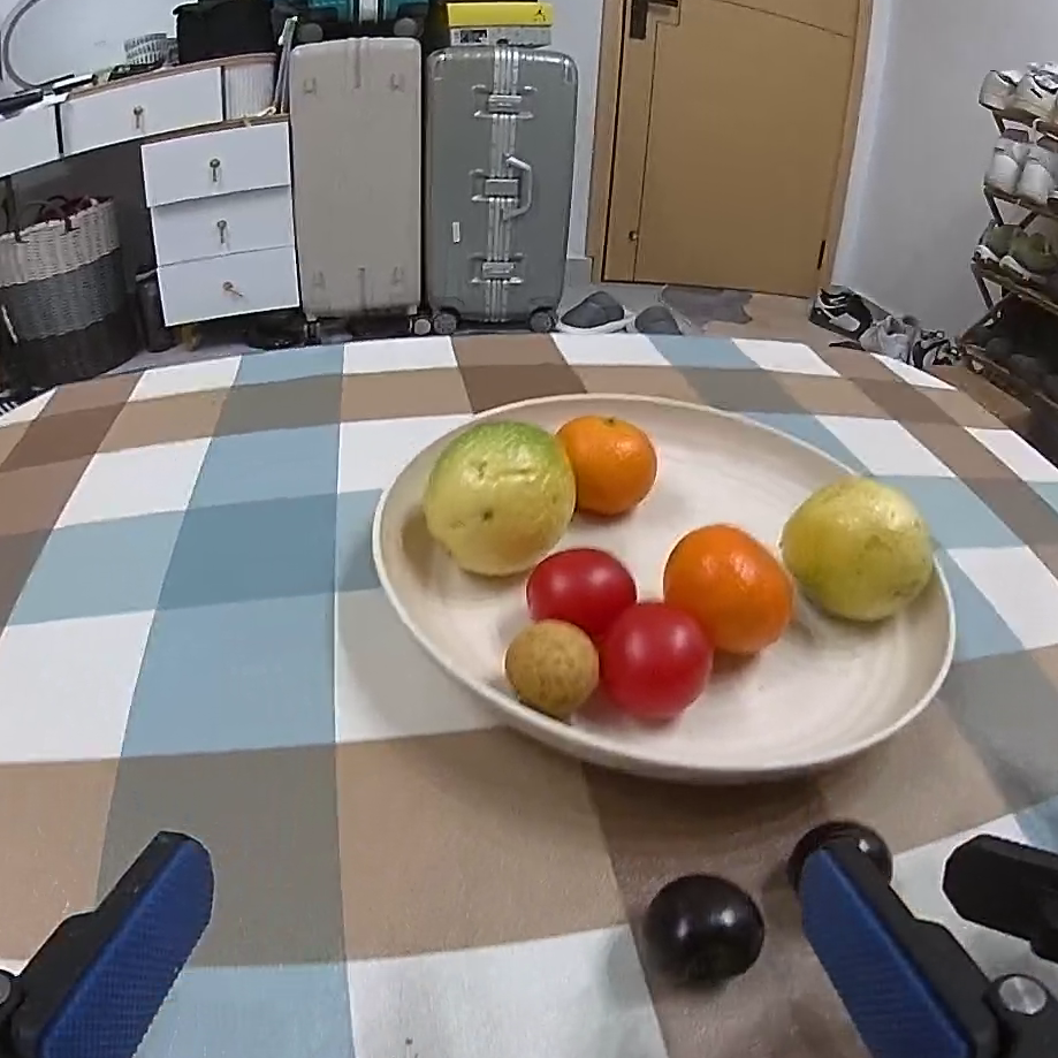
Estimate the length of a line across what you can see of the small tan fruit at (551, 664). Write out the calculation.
True size ≈ 2.4 cm
Opposite edges: (520, 633), (586, 700)
Size in the image = √((586 − 520)² + (700 − 633)²) = 94 px
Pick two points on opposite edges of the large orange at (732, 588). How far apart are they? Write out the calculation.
True size ≈ 4.0 cm
Opposite edges: (679, 541), (781, 633)
Size in the image = √((781 − 679)² + (633 − 541)²) = 137 px
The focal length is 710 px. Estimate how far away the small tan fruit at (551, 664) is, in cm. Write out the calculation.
Distance from the camera = focal length × true size / size in the image = 710 × 2.4 / 94 = 18.1 cm
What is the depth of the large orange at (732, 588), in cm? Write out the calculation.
Distance from the camera = focal length × true size / size in the image = 710 × 4.0 / 137 = 20.7 cm
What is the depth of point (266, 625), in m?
0.210
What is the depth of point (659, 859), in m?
0.158
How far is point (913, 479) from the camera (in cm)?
31.7
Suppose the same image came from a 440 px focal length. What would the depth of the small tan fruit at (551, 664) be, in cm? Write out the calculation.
Distance from the camera = focal length × true size / size in the image = 440 × 2.4 / 94 = 11.2 cm
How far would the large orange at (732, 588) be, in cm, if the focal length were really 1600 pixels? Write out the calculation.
Distance from the camera = focal length × true size / size in the image = 1600 × 4.0 / 137 = 46.7 cm
